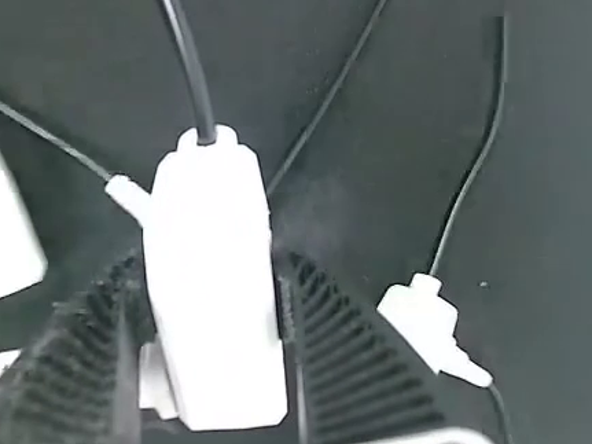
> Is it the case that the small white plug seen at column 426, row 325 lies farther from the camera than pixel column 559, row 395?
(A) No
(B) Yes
A
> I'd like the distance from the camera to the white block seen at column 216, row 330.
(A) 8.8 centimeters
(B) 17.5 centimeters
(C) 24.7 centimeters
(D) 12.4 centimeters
D
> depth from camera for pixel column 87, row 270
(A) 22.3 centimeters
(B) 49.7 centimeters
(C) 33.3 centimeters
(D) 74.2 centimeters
A
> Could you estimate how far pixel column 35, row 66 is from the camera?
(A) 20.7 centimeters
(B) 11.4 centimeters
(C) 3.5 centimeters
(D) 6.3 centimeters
A
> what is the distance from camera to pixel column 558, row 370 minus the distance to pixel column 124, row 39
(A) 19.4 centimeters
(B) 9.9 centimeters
B
